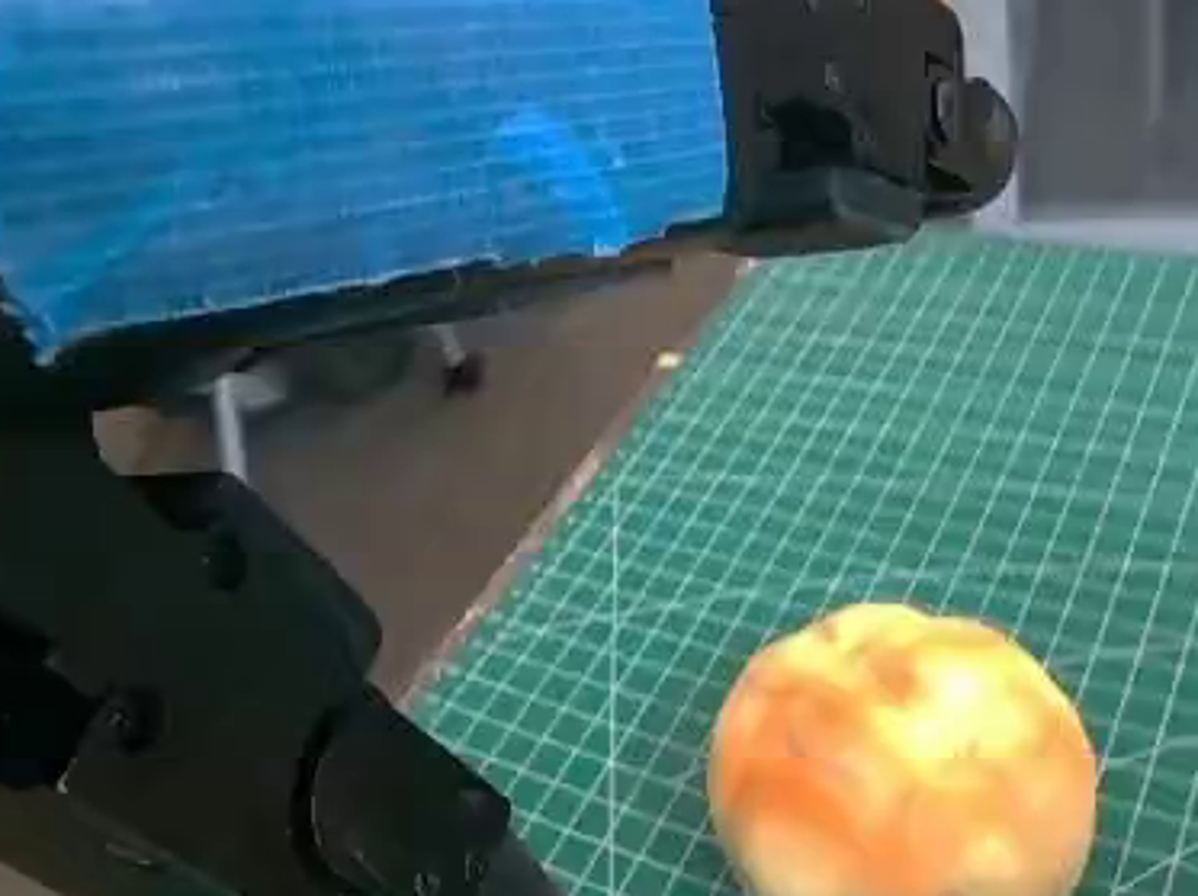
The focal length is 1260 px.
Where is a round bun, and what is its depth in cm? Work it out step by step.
Pixel: (910, 794)
Edge pixels: (708, 798), (1096, 798)
Apparent span = 1096 - 708 = 388 px
Actual span ≈ 7.5 cm
Depth = focal length · actual span / apparent span = 1260 · 7.5 / 388 = 24.4 cm
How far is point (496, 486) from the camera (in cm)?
154.9
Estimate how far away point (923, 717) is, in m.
0.235
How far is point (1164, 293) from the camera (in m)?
0.391
